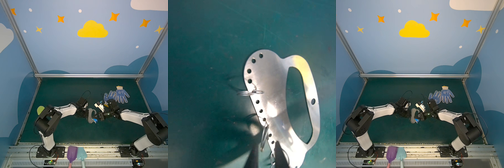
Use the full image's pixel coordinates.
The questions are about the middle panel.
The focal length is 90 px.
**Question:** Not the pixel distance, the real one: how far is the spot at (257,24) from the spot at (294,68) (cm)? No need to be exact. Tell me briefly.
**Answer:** Just about 6cm.

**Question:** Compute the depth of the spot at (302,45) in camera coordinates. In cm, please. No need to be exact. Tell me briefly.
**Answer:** Roughly 10cm from the viewpoint.

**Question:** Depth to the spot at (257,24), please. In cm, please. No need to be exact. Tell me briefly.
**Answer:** About 9cm from the camera.

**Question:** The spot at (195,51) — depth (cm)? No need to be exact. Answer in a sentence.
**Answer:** It's about 8cm away.

